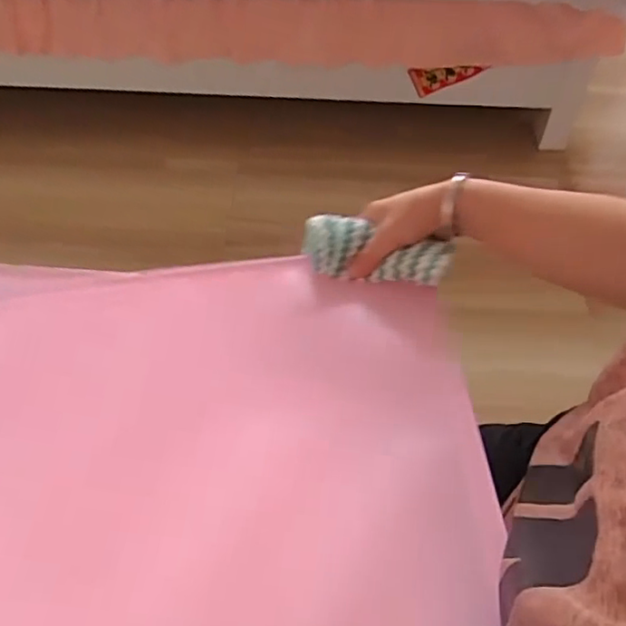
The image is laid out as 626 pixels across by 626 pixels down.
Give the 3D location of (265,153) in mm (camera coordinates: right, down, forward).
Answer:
(-122, -430, 1598)

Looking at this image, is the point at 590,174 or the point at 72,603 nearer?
the point at 72,603

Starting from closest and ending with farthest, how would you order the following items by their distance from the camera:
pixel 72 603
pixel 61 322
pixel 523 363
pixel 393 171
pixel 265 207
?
pixel 72 603 < pixel 61 322 < pixel 523 363 < pixel 265 207 < pixel 393 171

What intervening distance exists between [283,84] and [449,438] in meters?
1.298

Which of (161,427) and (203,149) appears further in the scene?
(203,149)

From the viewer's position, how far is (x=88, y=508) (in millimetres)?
449

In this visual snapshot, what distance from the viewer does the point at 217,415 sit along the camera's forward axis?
495mm

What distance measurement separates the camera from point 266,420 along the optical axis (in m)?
0.485

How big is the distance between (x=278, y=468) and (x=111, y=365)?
0.565ft

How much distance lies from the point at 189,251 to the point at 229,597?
1.195 m

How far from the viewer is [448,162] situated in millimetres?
1721

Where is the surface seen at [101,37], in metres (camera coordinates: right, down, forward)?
(-0.499, -0.656, 1.438)

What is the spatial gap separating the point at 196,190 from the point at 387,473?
4.032 ft

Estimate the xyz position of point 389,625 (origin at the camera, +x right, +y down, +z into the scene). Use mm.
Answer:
(47, 190, 361)

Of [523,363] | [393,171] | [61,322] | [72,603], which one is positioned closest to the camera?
[72,603]

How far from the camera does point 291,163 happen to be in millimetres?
1580

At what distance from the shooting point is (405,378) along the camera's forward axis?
48.6cm

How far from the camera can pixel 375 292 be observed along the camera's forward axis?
1.705 feet

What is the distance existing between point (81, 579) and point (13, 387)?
17.4cm

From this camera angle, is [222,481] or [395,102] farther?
[395,102]

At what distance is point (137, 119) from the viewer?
5.215 ft

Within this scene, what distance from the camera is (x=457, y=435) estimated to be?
44.1 cm

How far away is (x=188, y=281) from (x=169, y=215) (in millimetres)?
1026
